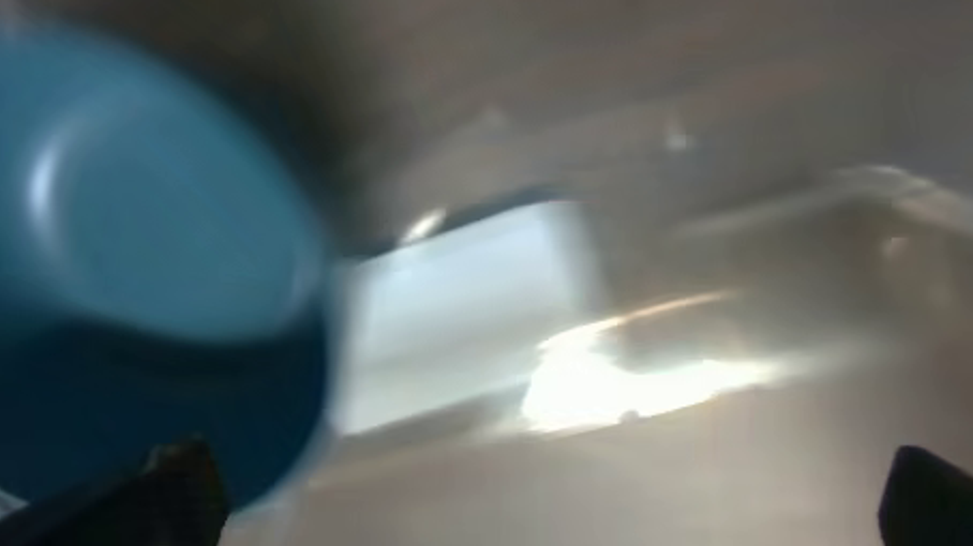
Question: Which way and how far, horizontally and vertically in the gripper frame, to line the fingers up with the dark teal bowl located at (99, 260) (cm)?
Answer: 17.2 cm to the left / 4.6 cm down.

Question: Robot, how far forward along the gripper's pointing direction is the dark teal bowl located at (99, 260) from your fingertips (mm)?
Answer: 167 mm.

